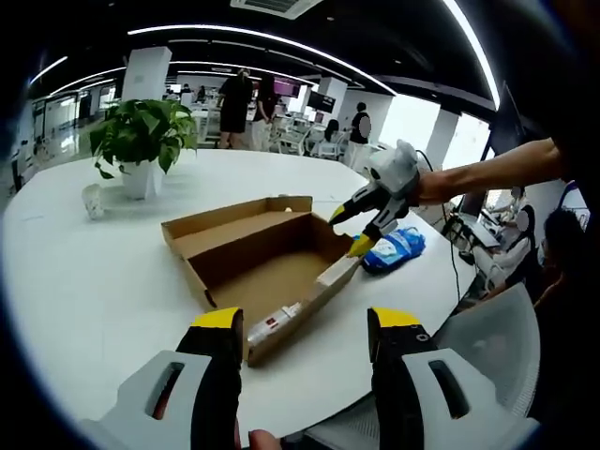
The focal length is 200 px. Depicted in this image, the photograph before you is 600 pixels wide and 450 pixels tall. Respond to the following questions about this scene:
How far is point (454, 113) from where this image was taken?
3.435 meters

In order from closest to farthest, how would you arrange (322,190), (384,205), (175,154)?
(384,205) < (175,154) < (322,190)

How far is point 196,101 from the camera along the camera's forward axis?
418.7cm

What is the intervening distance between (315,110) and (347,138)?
897mm

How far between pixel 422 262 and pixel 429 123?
535.0 centimetres

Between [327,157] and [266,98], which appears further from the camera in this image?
[327,157]

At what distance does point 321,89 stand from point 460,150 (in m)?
4.881

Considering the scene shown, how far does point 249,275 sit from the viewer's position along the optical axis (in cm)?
35.5

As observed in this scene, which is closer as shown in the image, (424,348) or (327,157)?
(424,348)

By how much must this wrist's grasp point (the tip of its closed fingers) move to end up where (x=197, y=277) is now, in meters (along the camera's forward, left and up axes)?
(0.093, 0.137, -0.017)

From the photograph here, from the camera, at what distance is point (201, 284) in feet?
0.693

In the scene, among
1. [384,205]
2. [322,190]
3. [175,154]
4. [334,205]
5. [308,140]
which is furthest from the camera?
[308,140]

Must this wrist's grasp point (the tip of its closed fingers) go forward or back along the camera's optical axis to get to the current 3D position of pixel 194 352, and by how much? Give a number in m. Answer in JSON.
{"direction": "back", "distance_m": 0.064}

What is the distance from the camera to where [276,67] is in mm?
5081

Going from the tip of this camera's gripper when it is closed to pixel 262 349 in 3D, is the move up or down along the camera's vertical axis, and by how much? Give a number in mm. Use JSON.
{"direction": "down", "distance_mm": 111}

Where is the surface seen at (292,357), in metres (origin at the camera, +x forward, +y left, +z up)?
(0.245, 0.023, -0.199)

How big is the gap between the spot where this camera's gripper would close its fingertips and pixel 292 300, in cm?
22.7

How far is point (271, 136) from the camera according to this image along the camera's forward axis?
3158 millimetres

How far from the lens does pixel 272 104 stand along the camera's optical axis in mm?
2524

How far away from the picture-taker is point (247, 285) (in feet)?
1.094

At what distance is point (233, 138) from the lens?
259.8 centimetres

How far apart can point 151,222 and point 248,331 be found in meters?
0.363

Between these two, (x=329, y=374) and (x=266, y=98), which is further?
(x=266, y=98)

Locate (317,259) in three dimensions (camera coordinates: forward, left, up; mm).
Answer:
(446, -22, -81)

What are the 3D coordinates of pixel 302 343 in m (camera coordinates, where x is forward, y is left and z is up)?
(0.269, 0.008, -0.187)

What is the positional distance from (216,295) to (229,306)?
3.0cm

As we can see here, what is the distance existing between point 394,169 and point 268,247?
26.7 cm
